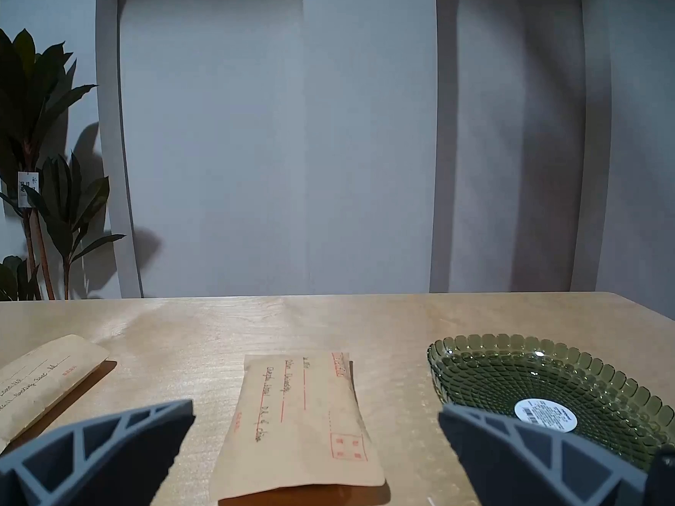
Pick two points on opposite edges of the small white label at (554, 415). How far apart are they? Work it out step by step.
Physical size ≈ 4.6 cm
Opposite edges: (515, 404), (577, 422)
Size in pixels = sqrt((577 - 515)^2 + (422 - 404)^2) = 65 px
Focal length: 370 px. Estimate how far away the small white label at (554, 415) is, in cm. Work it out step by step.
Distance from the camera = focal length * physical size / size in pixels = 370 * 4.6 / 65 = 26.2 cm
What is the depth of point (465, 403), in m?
0.281
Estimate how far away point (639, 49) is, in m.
1.239
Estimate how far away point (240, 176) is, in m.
1.554
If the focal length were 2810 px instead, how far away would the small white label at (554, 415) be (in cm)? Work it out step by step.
Distance from the camera = focal length * physical size / size in pixels = 2810 * 4.6 / 65 = 198.9 cm
